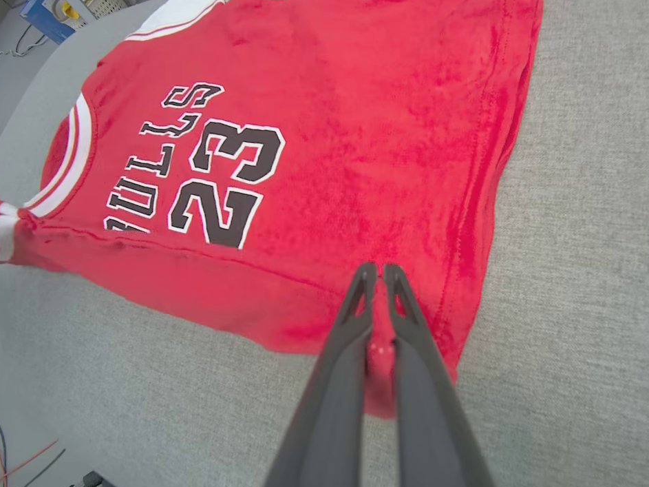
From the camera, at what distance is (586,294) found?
0.417ft

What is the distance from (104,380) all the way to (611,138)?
0.331 meters

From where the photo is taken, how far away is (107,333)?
25.3cm

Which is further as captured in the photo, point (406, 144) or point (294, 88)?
point (294, 88)

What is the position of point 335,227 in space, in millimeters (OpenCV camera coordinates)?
(6, -8, 175)

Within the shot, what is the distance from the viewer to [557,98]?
153 mm

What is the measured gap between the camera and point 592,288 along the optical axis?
0.414 ft

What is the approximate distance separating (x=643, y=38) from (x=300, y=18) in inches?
8.02

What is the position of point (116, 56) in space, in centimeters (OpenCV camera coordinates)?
(-19.7, -17.8, 33.7)

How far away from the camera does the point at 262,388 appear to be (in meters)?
0.187

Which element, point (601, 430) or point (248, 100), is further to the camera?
point (248, 100)

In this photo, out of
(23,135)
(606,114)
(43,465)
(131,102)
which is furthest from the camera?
(43,465)

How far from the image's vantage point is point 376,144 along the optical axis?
0.179 meters

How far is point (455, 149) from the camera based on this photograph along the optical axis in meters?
0.160

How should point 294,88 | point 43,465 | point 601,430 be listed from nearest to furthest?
point 601,430
point 294,88
point 43,465

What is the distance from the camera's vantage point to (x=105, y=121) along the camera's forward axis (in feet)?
1.042

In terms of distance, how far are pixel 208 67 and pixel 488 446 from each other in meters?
0.304

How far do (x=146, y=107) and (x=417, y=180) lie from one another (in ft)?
0.802

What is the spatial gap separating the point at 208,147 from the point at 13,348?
26.6 cm

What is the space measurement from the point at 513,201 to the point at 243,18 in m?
0.247

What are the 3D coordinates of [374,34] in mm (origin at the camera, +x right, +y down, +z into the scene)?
(30, -128, 203)

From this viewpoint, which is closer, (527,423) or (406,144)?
(527,423)

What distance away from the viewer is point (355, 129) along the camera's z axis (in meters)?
0.187
